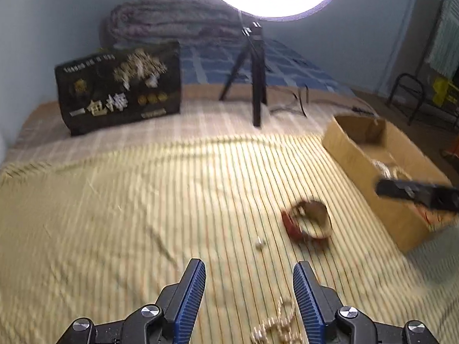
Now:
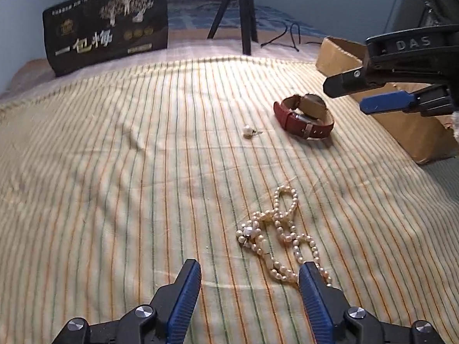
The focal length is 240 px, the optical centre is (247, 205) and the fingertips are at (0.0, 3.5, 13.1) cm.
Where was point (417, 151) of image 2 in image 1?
[403, 240]
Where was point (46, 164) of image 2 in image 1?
[84, 261]
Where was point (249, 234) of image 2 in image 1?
[259, 338]
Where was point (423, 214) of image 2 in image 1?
[398, 304]
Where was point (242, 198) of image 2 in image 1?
[255, 307]
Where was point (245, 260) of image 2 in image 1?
out of view
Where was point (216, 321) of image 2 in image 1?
out of view
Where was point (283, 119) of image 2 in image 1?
[289, 228]
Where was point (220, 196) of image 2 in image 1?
[238, 306]
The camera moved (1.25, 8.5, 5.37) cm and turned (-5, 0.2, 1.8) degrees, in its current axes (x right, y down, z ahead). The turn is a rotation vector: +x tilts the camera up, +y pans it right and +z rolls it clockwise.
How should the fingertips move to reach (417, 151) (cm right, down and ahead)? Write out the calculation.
Same point in image 1: (403, 240)
Lens distortion: too large to triangulate
Estimated depth ≈ 22.5 cm
Right of the camera ≈ 20.1 cm
Down from the camera ≈ -6.4 cm
Offset = (right, down, depth) - fingertips = (20.1, -6.4, 22.5) - (0.0, 3.5, 13.1) = (20.1, -9.9, 9.4) cm
Between the fingers? no
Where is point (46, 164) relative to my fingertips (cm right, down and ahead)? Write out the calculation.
Same point in image 1: (84, 261)
Lens distortion: too large to triangulate
Estimated depth ≈ 16.3 cm
Right of the camera ≈ -18.9 cm
Down from the camera ≈ -3.8 cm
Offset = (right, down, depth) - fingertips = (-18.9, -3.8, 16.3) - (0.0, 3.5, 13.1) = (-18.9, -7.3, 3.2) cm
Between the fingers? no
